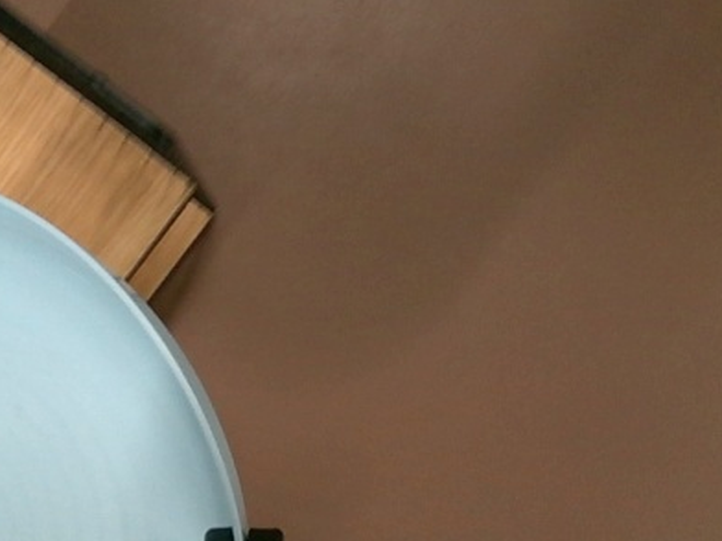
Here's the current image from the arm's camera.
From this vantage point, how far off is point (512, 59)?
Looks like 48.6 cm.
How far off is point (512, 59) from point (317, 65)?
Just about 12.9 cm.
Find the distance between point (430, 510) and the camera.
Around 48.7 cm.
